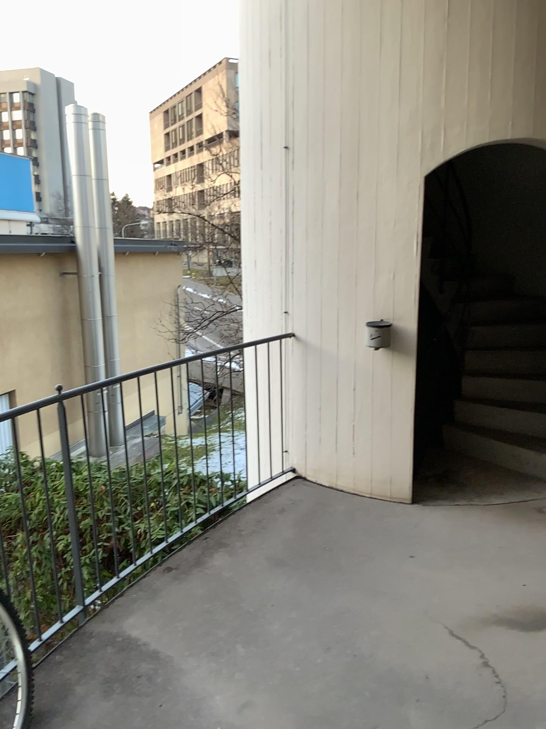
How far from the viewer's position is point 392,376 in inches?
146

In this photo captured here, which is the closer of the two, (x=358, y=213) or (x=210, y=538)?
(x=210, y=538)

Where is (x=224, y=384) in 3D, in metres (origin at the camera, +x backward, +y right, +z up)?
(-3.64, -0.29, -0.17)

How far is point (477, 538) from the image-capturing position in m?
3.34

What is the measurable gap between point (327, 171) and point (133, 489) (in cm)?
219

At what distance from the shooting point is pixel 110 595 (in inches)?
110

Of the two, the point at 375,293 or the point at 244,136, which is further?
the point at 244,136

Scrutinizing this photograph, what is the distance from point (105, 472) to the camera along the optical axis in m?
2.80

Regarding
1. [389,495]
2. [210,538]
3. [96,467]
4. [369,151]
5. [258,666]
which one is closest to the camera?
[258,666]

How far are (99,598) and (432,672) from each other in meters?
1.46

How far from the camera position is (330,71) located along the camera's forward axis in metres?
3.61

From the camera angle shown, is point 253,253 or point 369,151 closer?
point 369,151

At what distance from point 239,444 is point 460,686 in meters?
1.91

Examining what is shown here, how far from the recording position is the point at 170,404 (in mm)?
3252

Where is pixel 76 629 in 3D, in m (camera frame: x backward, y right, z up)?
(-2.54, -0.82, -1.15)

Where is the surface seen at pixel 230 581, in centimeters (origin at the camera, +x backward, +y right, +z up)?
(-292, -20, -109)

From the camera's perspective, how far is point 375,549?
3.21 m

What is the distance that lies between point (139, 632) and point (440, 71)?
3.23 m

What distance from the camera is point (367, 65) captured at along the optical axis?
348 centimetres

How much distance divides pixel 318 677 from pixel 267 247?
106 inches

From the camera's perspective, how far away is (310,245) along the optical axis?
12.7 ft

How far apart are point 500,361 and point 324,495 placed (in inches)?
76.6

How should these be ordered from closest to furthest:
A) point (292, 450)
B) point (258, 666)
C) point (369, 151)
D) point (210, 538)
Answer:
1. point (258, 666)
2. point (210, 538)
3. point (369, 151)
4. point (292, 450)
